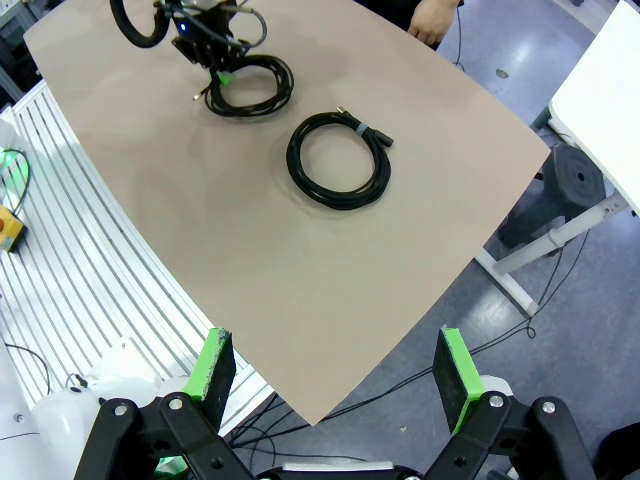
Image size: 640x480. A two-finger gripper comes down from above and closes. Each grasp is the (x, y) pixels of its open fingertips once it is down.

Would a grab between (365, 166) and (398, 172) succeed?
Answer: Yes

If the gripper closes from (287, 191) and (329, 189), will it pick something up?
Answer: No

